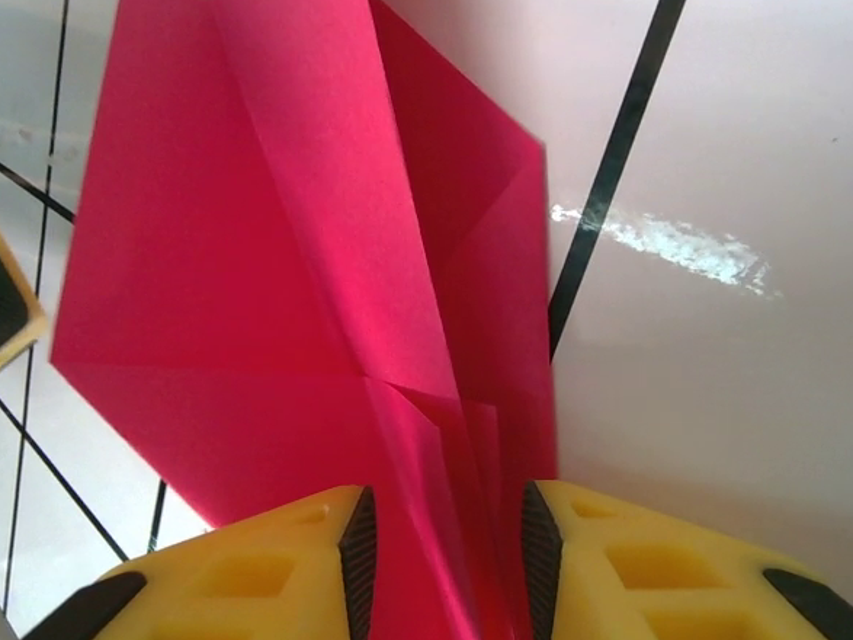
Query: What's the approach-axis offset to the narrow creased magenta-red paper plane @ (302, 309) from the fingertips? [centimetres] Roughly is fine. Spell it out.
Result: Four centimetres
